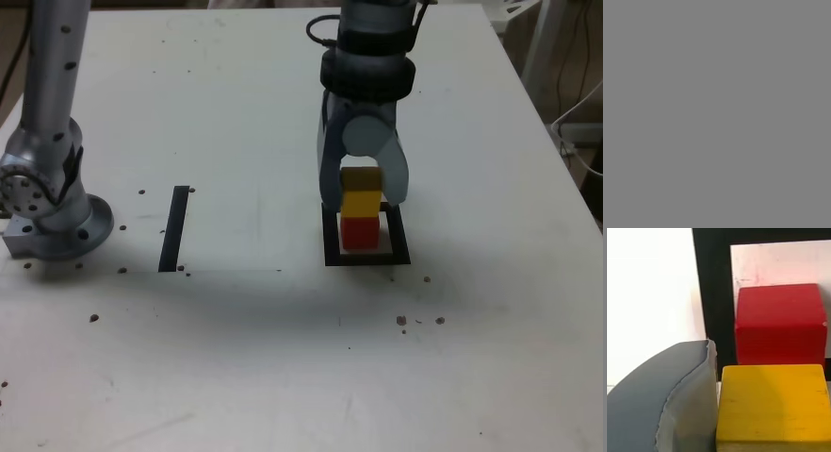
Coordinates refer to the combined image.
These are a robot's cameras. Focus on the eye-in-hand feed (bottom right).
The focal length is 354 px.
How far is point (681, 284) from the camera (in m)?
0.19
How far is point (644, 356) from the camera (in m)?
0.22
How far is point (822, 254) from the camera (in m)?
0.17
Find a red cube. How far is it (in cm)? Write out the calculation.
Position in the image: (780, 325)
Edges: (735, 324), (827, 324)
Span in the image = 827 - 735 = 92 px
True span ~ 3.9 cm
Distance from the camera = focal length * true span / span in the image = 354 * 3.9 / 92 = 15.0 cm
